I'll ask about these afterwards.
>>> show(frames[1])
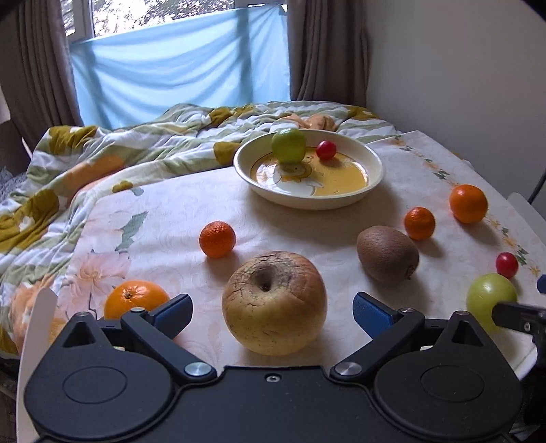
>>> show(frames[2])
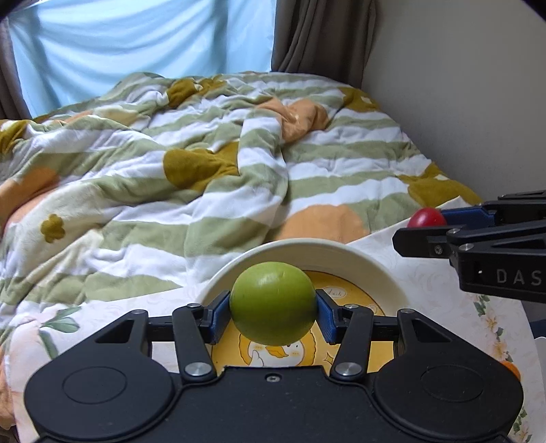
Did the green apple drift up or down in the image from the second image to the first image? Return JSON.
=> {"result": "up"}
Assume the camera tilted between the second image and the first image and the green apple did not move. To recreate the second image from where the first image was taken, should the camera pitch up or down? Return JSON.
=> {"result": "up"}
